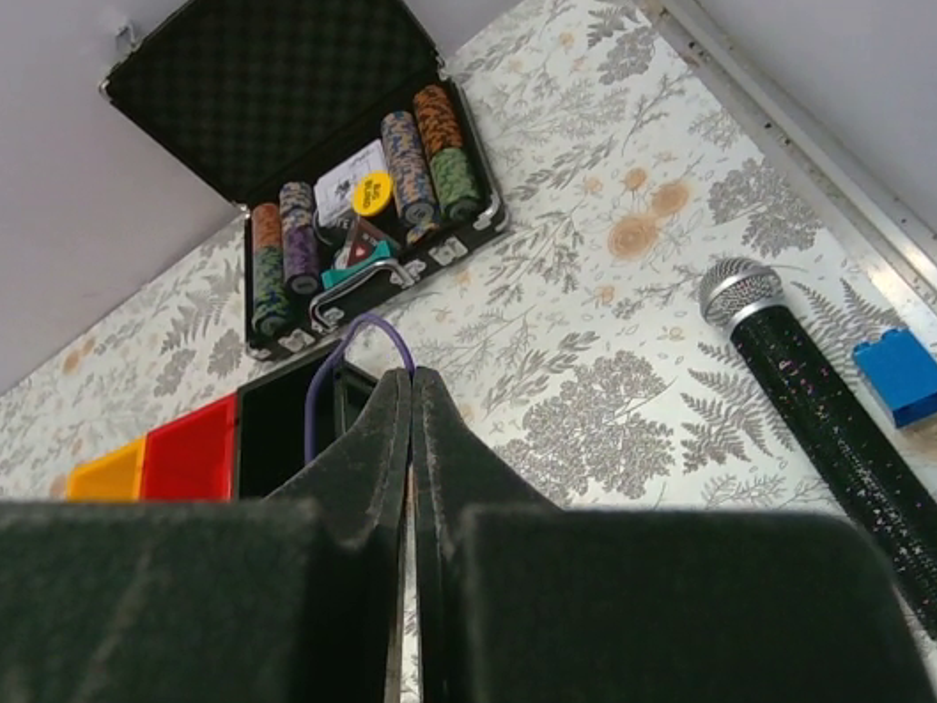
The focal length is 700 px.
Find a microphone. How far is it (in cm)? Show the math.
Location: (865, 471)
Edges: (815, 466), (876, 423)
Apparent size = sqrt((876 - 815)^2 + (466 - 423)^2) = 75 px
True size: about 3.8 cm
Distance = focal length * true size / apparent size = 700 * 3.8 / 75 = 35.5 cm
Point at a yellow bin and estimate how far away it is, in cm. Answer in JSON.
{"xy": [112, 477], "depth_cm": 69.7}
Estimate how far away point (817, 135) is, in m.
0.512
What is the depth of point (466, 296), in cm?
61.5
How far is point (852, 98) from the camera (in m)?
0.443
